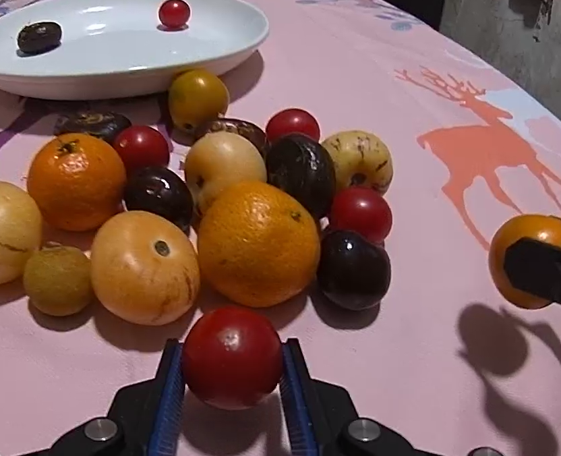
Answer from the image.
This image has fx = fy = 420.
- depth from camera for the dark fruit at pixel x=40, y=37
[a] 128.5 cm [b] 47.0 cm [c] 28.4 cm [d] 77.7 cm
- [c]
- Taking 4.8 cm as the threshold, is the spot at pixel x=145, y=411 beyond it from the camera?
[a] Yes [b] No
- [a]
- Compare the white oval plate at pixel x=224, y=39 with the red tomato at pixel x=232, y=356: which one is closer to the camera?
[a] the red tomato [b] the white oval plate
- [a]
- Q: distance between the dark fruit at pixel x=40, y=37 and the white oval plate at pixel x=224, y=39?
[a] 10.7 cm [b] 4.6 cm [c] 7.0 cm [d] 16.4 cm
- [d]
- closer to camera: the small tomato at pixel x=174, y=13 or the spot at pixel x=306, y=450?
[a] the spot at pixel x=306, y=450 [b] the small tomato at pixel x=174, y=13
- [a]
